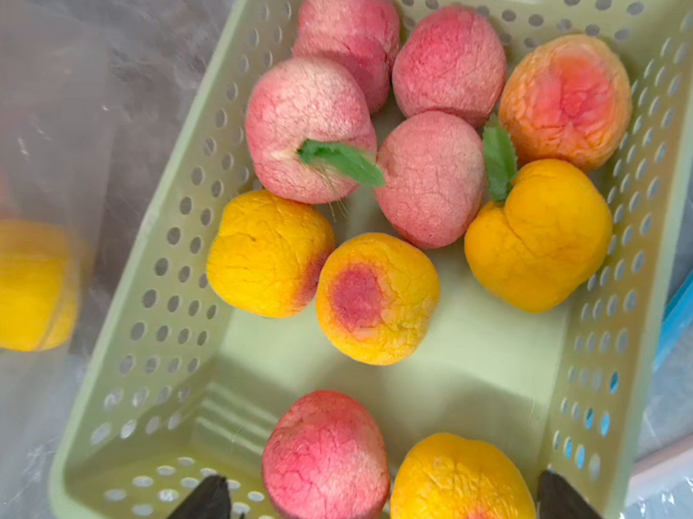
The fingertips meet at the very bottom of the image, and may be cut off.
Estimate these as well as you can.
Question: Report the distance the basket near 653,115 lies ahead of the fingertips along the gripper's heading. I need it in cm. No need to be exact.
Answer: 13 cm

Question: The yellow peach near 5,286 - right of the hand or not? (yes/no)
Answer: no

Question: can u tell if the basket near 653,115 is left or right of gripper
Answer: right

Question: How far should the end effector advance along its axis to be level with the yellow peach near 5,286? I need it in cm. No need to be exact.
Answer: 12 cm

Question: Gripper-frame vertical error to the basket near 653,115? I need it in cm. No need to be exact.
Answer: up by 6 cm

